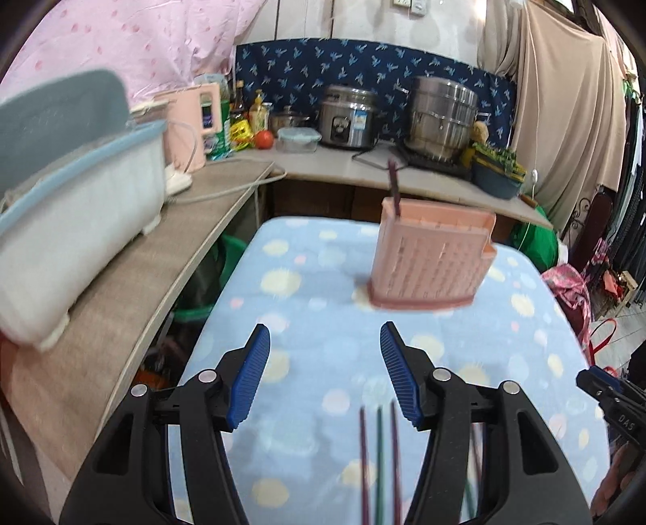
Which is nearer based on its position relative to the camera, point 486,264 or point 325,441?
point 325,441

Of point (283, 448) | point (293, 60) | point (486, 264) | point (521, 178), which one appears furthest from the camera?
point (293, 60)

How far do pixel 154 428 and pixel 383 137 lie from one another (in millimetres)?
1354

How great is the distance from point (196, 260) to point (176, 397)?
0.296 metres

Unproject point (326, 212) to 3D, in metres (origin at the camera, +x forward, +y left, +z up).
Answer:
(0.884, -0.008, 0.178)

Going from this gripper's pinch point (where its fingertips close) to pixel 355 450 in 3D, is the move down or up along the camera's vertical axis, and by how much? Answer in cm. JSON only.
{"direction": "down", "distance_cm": 15.9}

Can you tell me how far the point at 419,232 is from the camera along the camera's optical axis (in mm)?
276

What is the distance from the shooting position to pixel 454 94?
63.8 cm

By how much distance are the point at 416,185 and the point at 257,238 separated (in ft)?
1.649

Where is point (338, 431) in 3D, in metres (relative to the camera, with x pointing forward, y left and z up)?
(0.217, -0.016, -0.179)

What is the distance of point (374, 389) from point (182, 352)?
0.435 metres

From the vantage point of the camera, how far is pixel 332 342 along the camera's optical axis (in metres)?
0.308

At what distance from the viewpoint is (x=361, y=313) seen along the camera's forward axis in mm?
348

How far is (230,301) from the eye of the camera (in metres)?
0.349

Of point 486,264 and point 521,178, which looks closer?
point 486,264

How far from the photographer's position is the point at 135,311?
0.231 metres

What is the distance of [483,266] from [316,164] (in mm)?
603

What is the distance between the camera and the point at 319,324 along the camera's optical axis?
1.081ft

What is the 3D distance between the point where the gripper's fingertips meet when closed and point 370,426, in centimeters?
17.7

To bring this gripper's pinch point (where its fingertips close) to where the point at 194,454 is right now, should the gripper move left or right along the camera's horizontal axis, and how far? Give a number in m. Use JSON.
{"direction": "left", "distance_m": 0.031}

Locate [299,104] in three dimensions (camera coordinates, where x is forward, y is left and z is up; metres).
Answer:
(1.066, 0.122, 0.791)

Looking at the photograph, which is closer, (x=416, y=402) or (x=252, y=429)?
(x=416, y=402)

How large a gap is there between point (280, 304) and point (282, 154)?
25.75 inches

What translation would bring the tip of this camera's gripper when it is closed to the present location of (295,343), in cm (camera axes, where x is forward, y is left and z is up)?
(17.3, 3.5, -6.9)

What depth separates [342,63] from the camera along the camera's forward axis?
887mm

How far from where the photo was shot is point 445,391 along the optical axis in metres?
0.063

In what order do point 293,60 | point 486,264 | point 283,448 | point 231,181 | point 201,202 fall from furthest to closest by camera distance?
point 293,60 > point 231,181 > point 201,202 > point 486,264 > point 283,448
